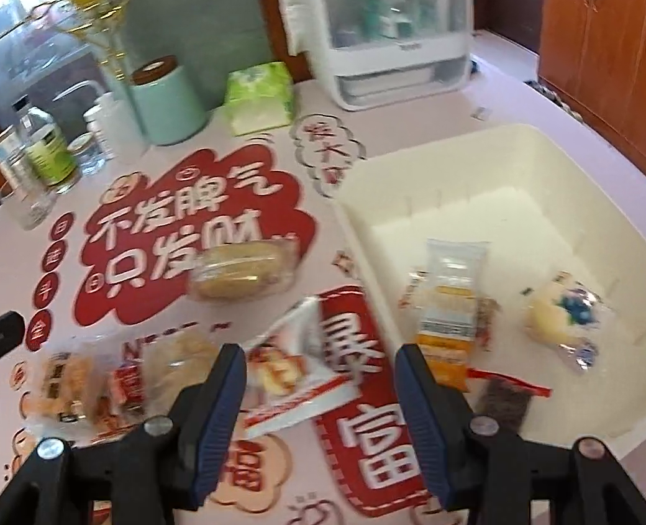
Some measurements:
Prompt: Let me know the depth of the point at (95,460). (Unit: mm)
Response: The estimated depth of the point at (95,460) from the camera is 66 millimetres.

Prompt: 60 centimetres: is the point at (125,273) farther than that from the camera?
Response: no

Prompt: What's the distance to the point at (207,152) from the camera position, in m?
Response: The distance from the camera to the point at (207,152) is 0.554 metres.

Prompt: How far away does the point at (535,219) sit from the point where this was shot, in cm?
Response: The point at (535,219) lies at roughly 37.3 centimetres from the camera.

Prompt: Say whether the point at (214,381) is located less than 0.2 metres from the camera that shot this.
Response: yes

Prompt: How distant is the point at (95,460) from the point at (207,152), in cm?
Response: The distance from the point at (207,152) to the point at (95,460) is 54.9 centimetres.

